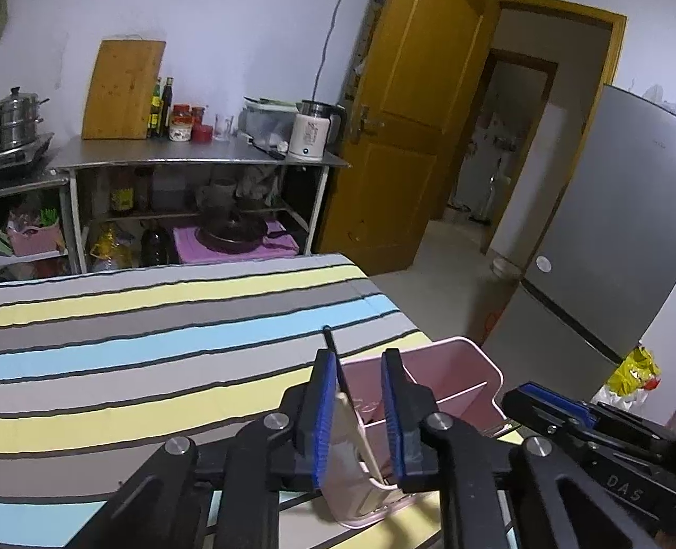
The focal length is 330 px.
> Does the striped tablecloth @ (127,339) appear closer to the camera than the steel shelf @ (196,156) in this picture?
yes
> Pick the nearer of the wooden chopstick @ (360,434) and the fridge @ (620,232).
wooden chopstick
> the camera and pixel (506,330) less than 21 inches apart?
no
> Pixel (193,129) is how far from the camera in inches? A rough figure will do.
48
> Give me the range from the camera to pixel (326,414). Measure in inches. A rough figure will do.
3
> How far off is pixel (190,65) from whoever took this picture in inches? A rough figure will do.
44
